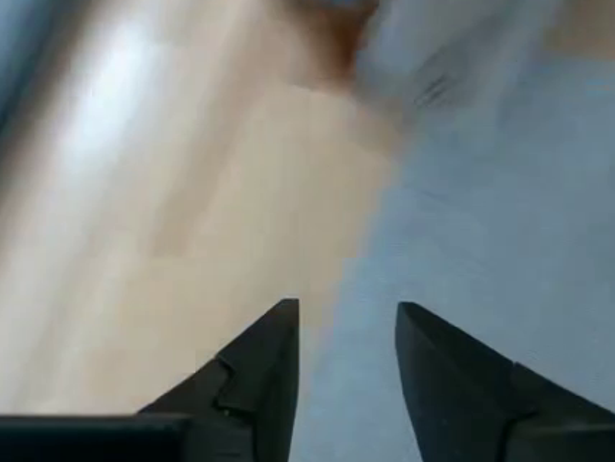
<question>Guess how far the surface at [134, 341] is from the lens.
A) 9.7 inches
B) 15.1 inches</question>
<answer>A</answer>
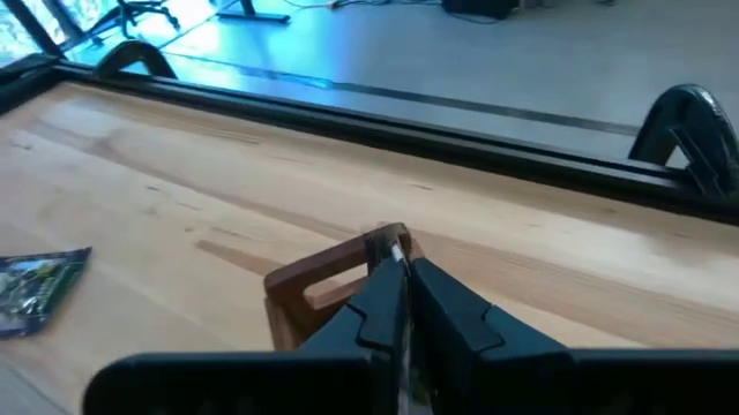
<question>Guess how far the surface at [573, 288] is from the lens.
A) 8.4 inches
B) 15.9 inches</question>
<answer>A</answer>
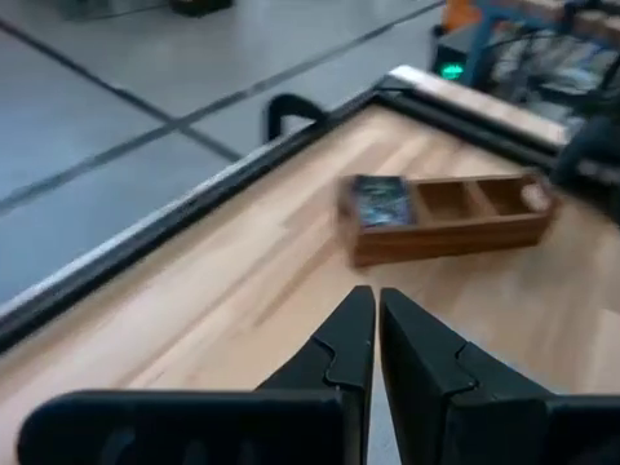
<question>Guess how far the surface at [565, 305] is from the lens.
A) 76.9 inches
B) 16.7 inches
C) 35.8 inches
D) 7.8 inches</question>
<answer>B</answer>
